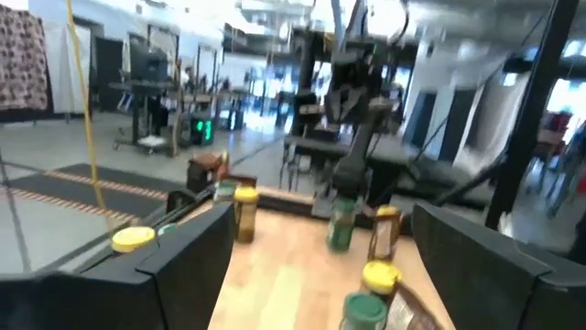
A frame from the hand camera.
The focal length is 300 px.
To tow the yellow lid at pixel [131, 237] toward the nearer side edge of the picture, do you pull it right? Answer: no
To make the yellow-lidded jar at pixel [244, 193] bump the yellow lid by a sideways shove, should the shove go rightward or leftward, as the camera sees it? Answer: leftward
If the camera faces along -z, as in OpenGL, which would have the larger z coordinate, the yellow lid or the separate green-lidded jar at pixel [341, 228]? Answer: the yellow lid
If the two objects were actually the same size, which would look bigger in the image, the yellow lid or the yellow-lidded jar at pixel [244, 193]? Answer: the yellow lid
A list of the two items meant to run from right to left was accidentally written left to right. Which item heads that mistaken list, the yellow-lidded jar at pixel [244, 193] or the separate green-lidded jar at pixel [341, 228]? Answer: the yellow-lidded jar
